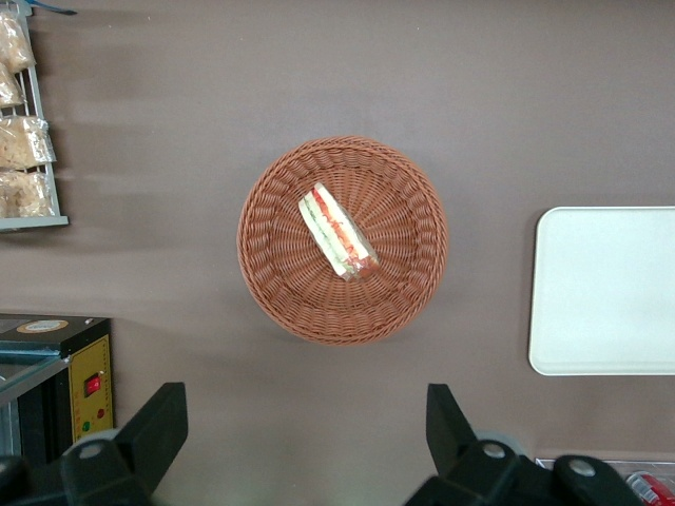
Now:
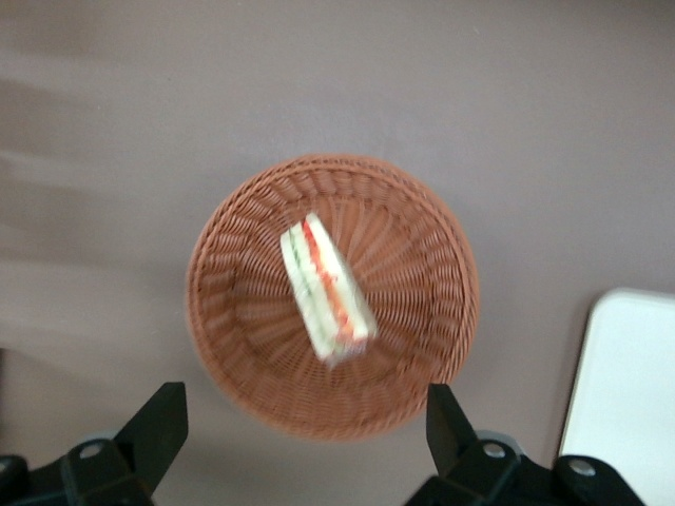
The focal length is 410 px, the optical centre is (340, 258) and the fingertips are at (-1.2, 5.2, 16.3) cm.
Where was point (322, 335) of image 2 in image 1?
[338, 261]
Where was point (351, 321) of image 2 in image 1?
[356, 248]
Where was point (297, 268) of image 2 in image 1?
[314, 221]
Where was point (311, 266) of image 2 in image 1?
[323, 218]
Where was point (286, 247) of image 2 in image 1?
[303, 209]
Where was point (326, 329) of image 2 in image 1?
[340, 256]
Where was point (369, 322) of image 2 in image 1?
[369, 250]
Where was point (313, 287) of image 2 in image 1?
[327, 232]
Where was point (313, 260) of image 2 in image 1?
[324, 214]
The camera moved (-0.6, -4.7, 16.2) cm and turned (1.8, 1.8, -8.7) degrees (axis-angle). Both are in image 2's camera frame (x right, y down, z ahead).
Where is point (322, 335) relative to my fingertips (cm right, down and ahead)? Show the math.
Same point in image 1: (338, 261)
Lens distortion: small
With the camera's turn undone = (338, 261) rotated by (-1.8, -1.8, 8.7) degrees = (324, 273)
Parallax in y = 273 - 335 = -62 px
Pixels from centre = 273 - 258 = 15 px
Depth = (focal length * move down - pixels from centre * move ahead) / parallax = (410 * (-4.7) - 15 * 16.2) / (-62) = (-1927 - 243) / (-62) = -2170 / (-62) = 35.0 cm
Right of the camera = (x - centre x) * depth / focal length = (322 - 340) * 35.0 / 410 = -1.5 cm
Down from the camera = (y - centre y) * depth / focal length = (335 - 258) * 35.0 / 410 = 6.6 cm
From the fingertips = (right, down, depth) - fingertips = (-1.5, 6.6, 35.0) - (-1.2, 5.2, 16.3) = (-0.3, 1.4, 18.7) cm
Between the fingers? no
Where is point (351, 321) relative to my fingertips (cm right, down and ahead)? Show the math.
Same point in image 1: (356, 248)
Lens distortion: small
With the camera's turn undone = (356, 248) rotated by (-1.8, -1.8, 8.7) degrees = (344, 262)
Parallax in y = 262 - 321 = -59 px
Pixels from centre = 262 - 258 = 4 px
Depth = (focal length * move down - pixels from centre * move ahead) / parallax = (410 * (-4.7) - 4 * 16.2) / (-59) = (-1927 - 64.8) / (-59) = -1991.8 / (-59) = 33.8 cm
Right of the camera = (x - centre x) * depth / focal length = (351 - 340) * 33.8 / 410 = 0.9 cm
Down from the camera = (y - centre y) * depth / focal length = (321 - 258) * 33.8 / 410 = 5.2 cm
From the fingertips = (right, down, depth) - fingertips = (0.9, 5.2, 33.8) - (-1.2, 5.2, 16.3) = (2.1, 0.0, 17.5) cm
Between the fingers? no
